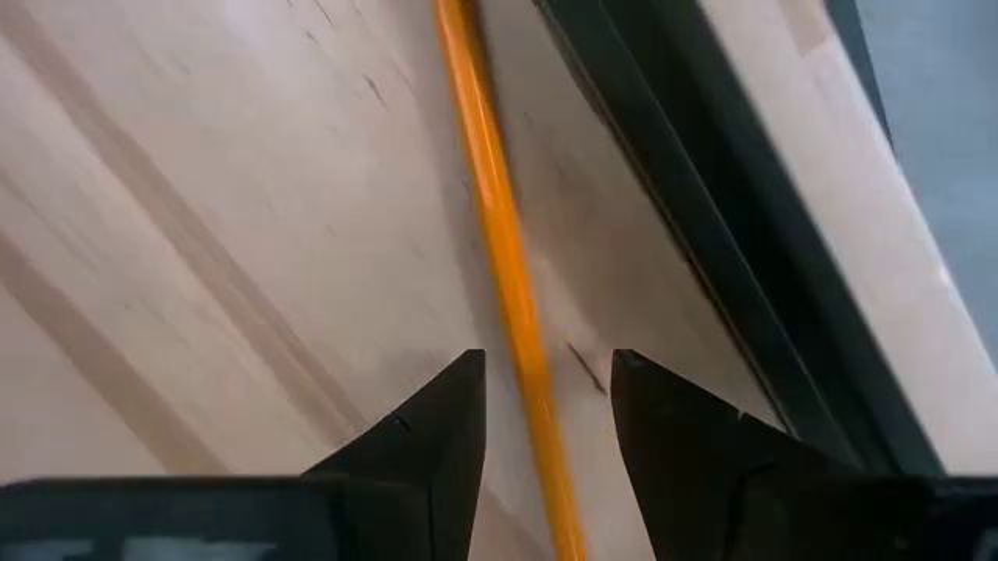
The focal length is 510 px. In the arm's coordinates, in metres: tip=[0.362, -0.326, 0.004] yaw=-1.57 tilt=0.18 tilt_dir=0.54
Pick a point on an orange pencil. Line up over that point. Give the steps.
Orange pencil: pixel (498, 248)
Where the gripper would land: (558, 357)
Error right in the picture ≈ -0.013 m
Error up in the picture ≈ 0.025 m
Picture right, in the arm's axes = (cos(yaw), sin(yaw)) = (cos(-1.57), sin(-1.57)) = (0.001, -1.000)
Picture up, in the arm's axes = (-sin(yaw), cos(yaw)) = (1.000, 0.001)
Move = error right × picture right + error up × picture up = -0.013 × (0.001, -1.000) + 0.025 × (1.000, 0.001) = (0.025, 0.013) m
Goal = tip + move = (0.362, -0.326) + (0.025, 0.013) = (0.387, -0.313) m
Length of the move = √(0.025² + 0.013²) = 0.028 m
Lined up before the move (within 0.02 m)? 0.028 ≥ 0.02, so no
